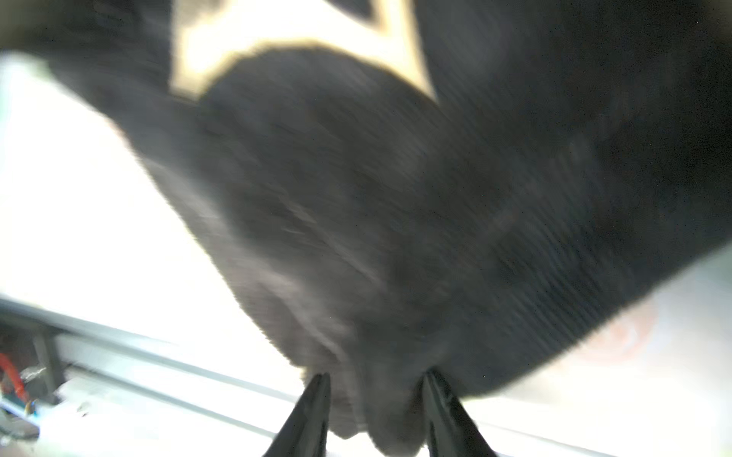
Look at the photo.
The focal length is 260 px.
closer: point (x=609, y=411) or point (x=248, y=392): point (x=609, y=411)
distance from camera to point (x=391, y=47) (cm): 6.5
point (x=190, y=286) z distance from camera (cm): 15.7
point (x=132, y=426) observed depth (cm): 20.8
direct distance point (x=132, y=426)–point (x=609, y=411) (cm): 31.6
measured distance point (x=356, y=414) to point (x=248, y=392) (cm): 7.6
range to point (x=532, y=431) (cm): 11.0
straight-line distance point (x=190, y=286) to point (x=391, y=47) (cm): 16.4
